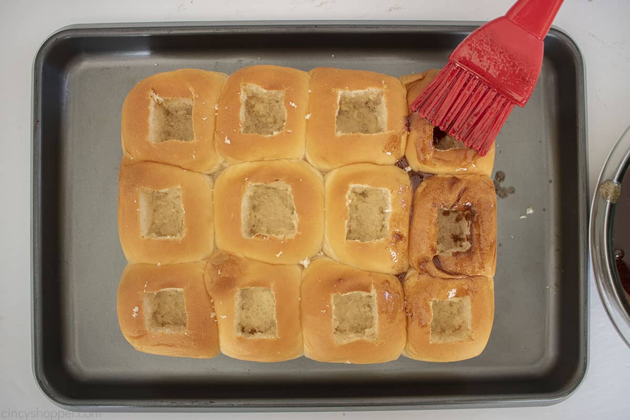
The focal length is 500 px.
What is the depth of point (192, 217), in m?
0.287
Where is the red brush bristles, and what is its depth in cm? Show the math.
Pixel: (463, 107)
Opposite edges: (427, 87), (500, 127)
Size in the image = sqrt((500 - 427)^2 + (127 - 87)^2) = 83 px
True size ≈ 4.6 cm
Distance = focal length * true size / size in the image = 500 * 4.6 / 83 = 27.7 cm
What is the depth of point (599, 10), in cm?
32.9
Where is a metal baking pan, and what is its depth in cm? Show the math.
Pixel: (297, 384)
Opposite edges: (32, 207), (585, 252)
Size in the image = sqrt((585 - 32)^2 + (252 - 207)^2) = 555 px
True size ≈ 36.2 cm
Distance = focal length * true size / size in the image = 500 * 36.2 / 555 = 32.6 cm
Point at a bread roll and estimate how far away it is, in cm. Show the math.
Pixel: (270, 210)
Opposite edges: (214, 202), (322, 218)
Size in the image = sqrt((322 - 214)^2 + (218 - 202)^2) = 109 px
True size ≈ 6.3 cm
Distance = focal length * true size / size in the image = 500 * 6.3 / 109 = 28.9 cm
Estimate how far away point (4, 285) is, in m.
0.331
